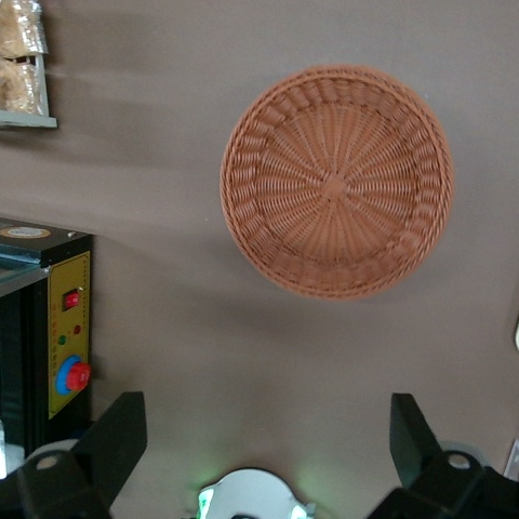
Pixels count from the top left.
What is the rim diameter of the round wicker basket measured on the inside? 274 millimeters.
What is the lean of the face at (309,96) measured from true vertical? 33 degrees.
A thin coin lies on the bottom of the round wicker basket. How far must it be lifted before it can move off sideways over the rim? 46 millimeters.
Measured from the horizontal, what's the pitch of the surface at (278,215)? 2 degrees.
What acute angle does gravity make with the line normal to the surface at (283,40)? 0 degrees.
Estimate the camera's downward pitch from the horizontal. 72 degrees.
